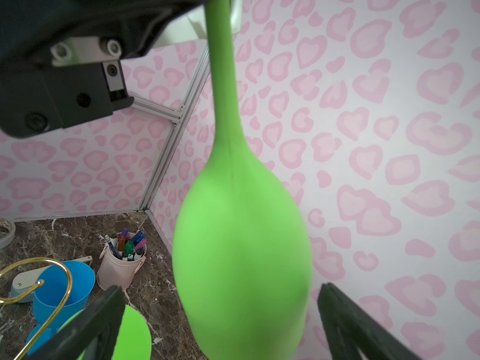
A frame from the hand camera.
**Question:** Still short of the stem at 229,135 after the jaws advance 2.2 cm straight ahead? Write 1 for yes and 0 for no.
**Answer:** 0

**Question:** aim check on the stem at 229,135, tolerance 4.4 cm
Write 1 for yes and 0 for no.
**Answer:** 0

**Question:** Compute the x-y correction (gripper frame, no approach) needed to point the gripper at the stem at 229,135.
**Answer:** 0.3 cm to the right, then 6.9 cm up

